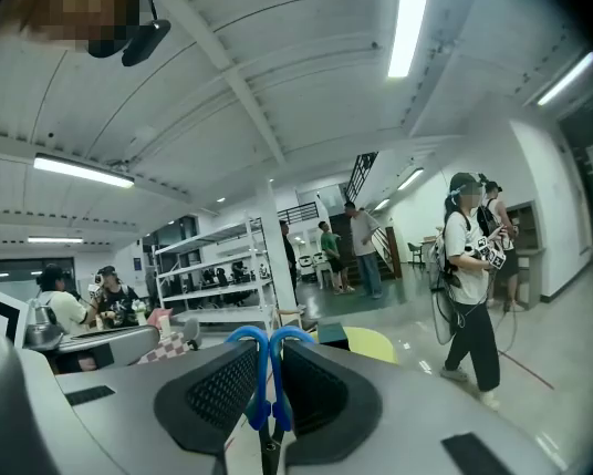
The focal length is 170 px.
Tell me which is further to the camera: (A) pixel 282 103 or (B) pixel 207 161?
(B) pixel 207 161

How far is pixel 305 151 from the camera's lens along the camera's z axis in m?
2.483

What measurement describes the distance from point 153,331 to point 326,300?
332.5 cm

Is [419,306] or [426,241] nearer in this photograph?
[419,306]

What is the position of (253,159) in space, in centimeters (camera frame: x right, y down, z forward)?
(-63.0, -121.7, 245.7)

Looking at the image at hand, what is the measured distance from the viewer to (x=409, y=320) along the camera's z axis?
2.069m

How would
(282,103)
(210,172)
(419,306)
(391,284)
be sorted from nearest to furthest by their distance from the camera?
(282,103) < (419,306) < (210,172) < (391,284)

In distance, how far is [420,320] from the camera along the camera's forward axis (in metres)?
1.975

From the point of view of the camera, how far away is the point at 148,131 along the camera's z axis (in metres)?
1.041

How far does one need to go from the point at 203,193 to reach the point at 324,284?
398.1cm

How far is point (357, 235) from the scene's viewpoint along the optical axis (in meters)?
2.926

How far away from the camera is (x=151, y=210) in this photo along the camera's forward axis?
273.7 centimetres

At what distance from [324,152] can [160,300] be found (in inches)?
140.88

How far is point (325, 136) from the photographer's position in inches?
91.41

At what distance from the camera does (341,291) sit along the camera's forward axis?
11.519 ft

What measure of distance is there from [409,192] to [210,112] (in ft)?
16.525

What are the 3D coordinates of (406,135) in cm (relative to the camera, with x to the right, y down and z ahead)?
(170.2, -157.0, 222.5)
